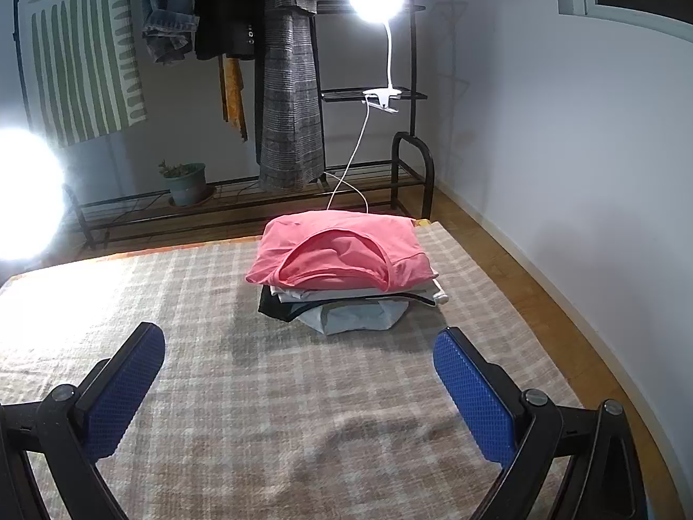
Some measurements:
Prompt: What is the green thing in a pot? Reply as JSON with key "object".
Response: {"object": "plant"}

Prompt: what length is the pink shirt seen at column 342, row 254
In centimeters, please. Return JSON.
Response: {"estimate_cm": 26.4}

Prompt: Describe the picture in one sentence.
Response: Two black gripper jaws with blue pads reach over a plaid-covered surface holding a stack of folded clothes with a pink one on top, while clothes hang on a black rack behind, lit by bright lamps.

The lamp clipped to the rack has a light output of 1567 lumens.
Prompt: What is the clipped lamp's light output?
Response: 1567 lumens

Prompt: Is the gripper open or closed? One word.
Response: Open

